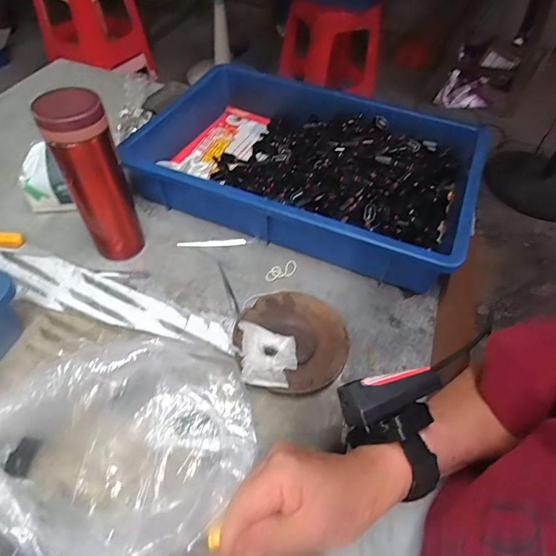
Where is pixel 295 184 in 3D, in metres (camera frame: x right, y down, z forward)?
(0.023, -0.123, 0.526)

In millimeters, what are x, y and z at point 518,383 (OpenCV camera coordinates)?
(166, 73, 276)

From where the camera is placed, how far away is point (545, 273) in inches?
52.91

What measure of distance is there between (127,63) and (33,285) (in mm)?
1981

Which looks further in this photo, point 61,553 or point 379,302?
point 379,302

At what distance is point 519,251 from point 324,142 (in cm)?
118.0

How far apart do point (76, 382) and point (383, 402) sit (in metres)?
0.225

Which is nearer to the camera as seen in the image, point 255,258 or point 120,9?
point 255,258

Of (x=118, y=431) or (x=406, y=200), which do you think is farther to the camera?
(x=406, y=200)

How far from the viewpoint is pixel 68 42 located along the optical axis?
182.7 centimetres

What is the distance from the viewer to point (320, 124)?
60.3 cm

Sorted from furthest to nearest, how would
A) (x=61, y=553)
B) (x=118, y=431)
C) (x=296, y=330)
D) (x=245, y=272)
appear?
(x=245, y=272)
(x=296, y=330)
(x=118, y=431)
(x=61, y=553)

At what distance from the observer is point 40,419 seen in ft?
0.944

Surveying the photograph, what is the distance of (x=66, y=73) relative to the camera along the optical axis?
2.475 feet

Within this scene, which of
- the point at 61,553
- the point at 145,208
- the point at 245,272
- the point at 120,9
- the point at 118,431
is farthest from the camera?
the point at 120,9

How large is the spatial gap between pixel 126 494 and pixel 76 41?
2079 mm

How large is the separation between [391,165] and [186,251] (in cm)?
28.5

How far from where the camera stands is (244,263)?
492mm

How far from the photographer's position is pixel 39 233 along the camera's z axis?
19.93 inches

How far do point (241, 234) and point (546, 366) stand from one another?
14.35 inches

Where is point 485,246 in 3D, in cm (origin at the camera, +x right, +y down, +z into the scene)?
(73.7, -11.0, 141.7)

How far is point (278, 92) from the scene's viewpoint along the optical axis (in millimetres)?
644

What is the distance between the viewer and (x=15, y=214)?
52.0 cm
